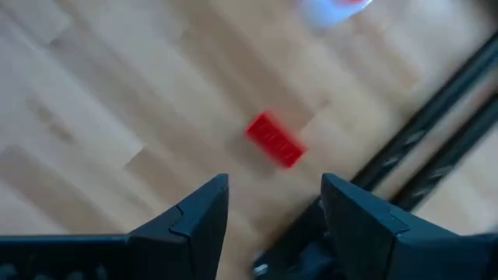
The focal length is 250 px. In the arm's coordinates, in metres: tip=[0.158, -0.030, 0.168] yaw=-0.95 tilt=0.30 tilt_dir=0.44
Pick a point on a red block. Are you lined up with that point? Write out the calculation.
Red block: pixel (274, 140)
Spot straight below the gripper: (254, 147)
Error right in the image: about 0.021 m
Error up in the image: about 0.010 m
Image right, in the arm's axes = (cos(yaw), sin(yaw)) = (cos(-0.95), sin(-0.95)) = (0.582, -0.813)
Image up, in the arm's axes = (-sin(yaw), cos(yaw)) = (0.813, 0.582)
Move = error right * image right + error up * image up = 0.021 * (0.582, -0.813) + 0.010 * (0.813, 0.582) = (0.020, -0.011) m
Target = tip + move = (0.158, -0.030) + (0.020, -0.011) = (0.178, -0.041) m
Distance to move = sqrt(0.020^2 + (-0.011)^2) = 0.023 m
Lined up (within 0.02 m)? 0.023 >= 0.02, so no
